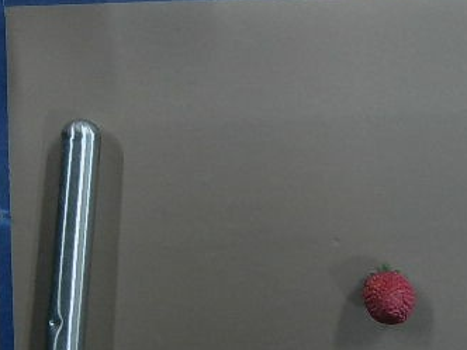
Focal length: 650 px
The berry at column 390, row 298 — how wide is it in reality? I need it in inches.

Approx. 1.1 in

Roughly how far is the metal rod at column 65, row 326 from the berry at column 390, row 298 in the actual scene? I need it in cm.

Approx. 18.9 cm

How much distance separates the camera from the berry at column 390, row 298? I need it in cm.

Approx. 37.7 cm

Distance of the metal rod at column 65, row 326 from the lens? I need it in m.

Approx. 0.380 m

